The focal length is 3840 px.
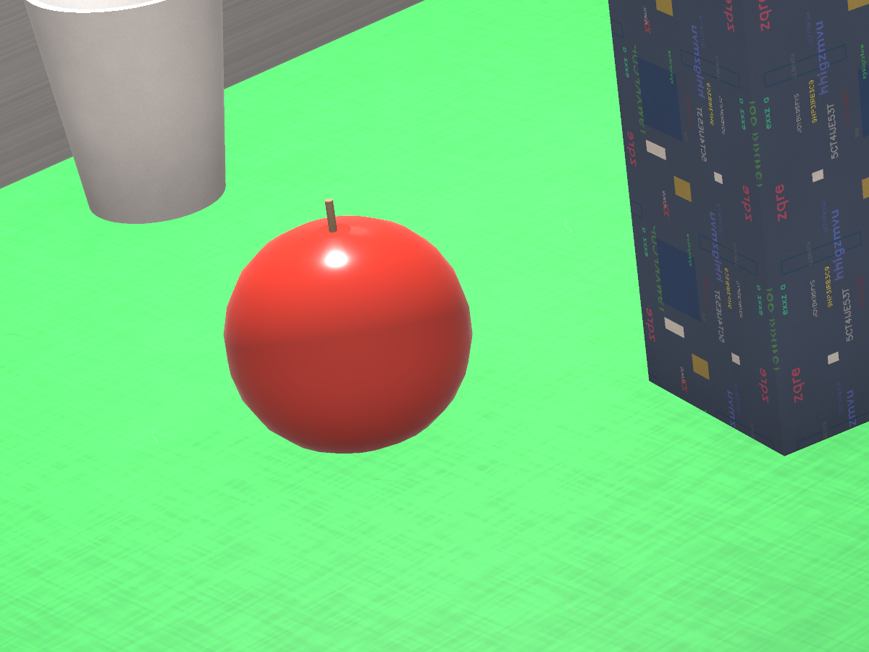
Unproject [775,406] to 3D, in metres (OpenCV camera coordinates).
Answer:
(0.101, 0.024, 1.142)

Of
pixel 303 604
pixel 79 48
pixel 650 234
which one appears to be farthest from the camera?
pixel 79 48

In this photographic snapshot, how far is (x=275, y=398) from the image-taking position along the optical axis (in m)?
1.155

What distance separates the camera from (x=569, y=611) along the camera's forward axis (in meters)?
1.080

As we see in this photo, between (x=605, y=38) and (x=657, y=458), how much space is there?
1.156ft

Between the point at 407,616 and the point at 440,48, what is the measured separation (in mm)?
442

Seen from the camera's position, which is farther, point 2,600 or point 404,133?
point 404,133

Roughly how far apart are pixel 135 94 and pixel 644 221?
0.241m

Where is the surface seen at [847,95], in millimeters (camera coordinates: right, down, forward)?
(120, -67, 1117)

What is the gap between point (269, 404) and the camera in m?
1.159

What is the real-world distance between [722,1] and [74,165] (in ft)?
1.297

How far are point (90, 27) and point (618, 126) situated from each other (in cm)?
20.0

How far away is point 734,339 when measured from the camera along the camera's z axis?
45.27 inches

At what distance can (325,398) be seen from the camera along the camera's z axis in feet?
3.766

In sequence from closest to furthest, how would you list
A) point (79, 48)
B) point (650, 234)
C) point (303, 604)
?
1. point (303, 604)
2. point (650, 234)
3. point (79, 48)

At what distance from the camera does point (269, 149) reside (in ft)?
4.645

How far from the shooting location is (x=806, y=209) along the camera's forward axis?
44.18 inches

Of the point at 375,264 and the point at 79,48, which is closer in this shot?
the point at 375,264

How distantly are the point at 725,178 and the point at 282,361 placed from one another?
0.143 m

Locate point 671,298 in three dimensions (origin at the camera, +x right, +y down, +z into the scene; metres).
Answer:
(0.072, -0.008, 1.175)

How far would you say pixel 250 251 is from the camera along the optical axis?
133.4 centimetres

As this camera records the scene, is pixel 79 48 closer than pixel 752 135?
No

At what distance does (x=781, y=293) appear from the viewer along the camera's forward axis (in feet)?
3.698
